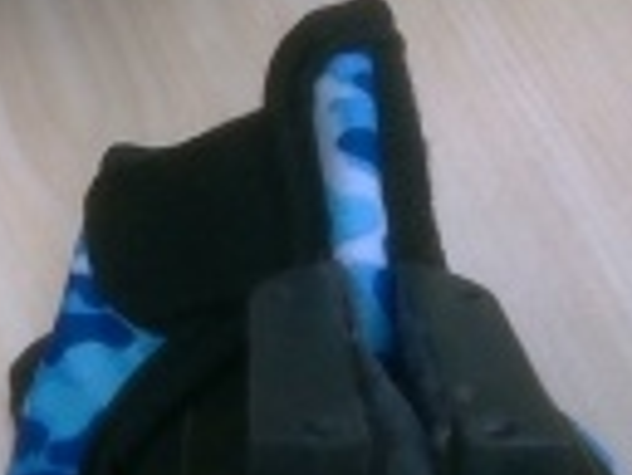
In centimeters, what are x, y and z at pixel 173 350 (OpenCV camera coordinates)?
(-1.8, 1.4, 13.2)

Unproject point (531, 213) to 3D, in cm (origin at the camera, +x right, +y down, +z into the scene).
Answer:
(3.9, -0.4, 19.6)

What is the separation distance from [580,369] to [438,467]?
4.24 inches

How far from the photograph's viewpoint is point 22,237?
0.197m

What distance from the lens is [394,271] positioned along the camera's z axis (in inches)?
4.13

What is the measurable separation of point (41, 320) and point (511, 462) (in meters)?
0.130

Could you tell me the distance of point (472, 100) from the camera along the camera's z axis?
208 millimetres

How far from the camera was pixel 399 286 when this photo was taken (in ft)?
0.330

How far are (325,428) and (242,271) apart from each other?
0.053 meters

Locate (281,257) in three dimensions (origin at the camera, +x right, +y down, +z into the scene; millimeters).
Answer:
(-4, 2, 121)

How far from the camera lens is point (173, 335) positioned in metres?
0.135

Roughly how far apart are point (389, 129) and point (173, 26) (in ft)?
0.372

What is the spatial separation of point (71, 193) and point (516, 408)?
0.138m

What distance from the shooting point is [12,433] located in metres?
0.179

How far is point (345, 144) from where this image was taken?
4.51 inches

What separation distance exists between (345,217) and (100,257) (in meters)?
0.050

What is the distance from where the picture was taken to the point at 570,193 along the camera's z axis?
19.7 cm

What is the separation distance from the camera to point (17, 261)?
195mm
